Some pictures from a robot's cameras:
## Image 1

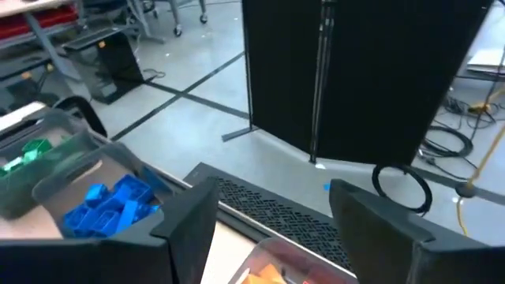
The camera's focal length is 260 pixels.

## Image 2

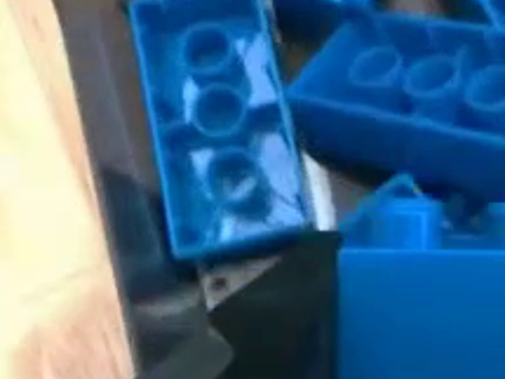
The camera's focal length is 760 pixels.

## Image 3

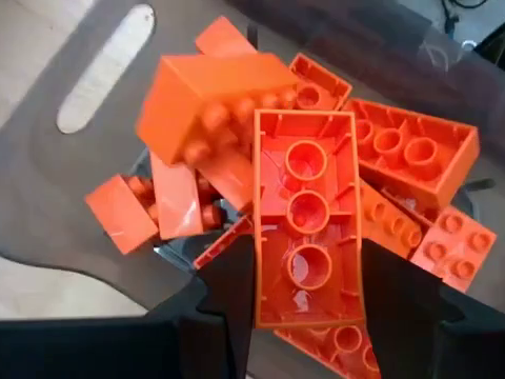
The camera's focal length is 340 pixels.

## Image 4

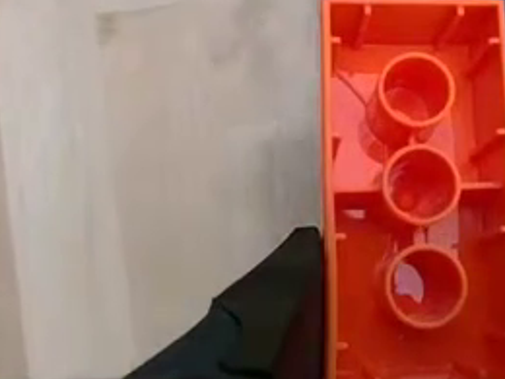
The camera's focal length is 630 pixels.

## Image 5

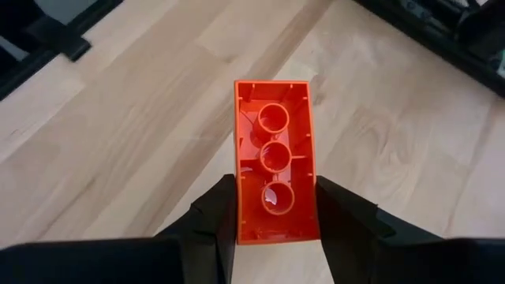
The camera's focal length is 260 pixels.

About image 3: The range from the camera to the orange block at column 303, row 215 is 10cm.
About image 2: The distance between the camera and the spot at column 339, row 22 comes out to 18cm.
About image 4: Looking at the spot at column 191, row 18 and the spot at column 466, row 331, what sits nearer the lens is the spot at column 466, row 331.
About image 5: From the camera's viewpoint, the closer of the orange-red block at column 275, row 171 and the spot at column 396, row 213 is the orange-red block at column 275, row 171.
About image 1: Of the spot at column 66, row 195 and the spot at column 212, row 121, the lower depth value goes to the spot at column 66, row 195.
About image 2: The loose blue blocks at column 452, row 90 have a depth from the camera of 16cm.
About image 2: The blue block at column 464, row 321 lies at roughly 9cm from the camera.
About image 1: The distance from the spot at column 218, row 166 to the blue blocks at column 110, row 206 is 126cm.
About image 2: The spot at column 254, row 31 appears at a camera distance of 19cm.
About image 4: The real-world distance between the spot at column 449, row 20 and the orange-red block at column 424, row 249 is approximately 4cm.
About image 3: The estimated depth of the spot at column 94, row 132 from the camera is 20cm.
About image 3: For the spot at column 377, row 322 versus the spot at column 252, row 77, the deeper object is the spot at column 252, row 77.
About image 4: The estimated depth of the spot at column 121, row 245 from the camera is 29cm.
